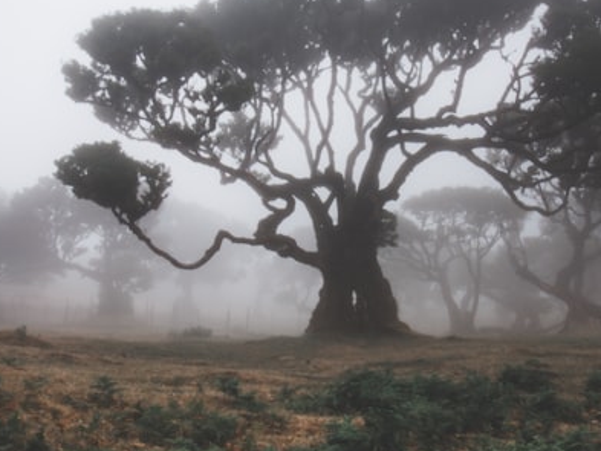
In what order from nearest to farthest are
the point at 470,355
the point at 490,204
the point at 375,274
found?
the point at 470,355, the point at 375,274, the point at 490,204

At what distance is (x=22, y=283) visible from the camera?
60293 millimetres

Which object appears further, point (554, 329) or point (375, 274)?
point (554, 329)

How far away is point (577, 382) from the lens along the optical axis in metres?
8.40

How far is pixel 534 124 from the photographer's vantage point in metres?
19.8

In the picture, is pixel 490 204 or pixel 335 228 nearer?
pixel 335 228

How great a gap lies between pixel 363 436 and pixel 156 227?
71.9 meters

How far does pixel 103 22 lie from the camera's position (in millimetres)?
18905

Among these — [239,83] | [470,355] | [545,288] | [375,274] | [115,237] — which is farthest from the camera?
[115,237]

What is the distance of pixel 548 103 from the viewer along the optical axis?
19.0 meters

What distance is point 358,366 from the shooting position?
1191cm

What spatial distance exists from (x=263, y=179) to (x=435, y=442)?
1731 centimetres

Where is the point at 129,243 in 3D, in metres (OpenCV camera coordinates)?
(-17.45, 2.00, 60.50)

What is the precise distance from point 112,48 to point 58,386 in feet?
48.7

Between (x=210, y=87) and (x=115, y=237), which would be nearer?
(x=210, y=87)

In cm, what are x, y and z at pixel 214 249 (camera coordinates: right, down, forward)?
(-280, 86, 1955)

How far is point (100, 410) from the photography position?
5.67 meters

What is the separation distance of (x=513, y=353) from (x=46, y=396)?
418 inches

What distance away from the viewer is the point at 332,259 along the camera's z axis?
833 inches

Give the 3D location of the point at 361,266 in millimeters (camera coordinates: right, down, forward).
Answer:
(2330, 1541, 20966)

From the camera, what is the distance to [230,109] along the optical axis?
1836 centimetres

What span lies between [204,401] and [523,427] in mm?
3318

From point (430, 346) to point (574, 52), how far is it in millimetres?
9883
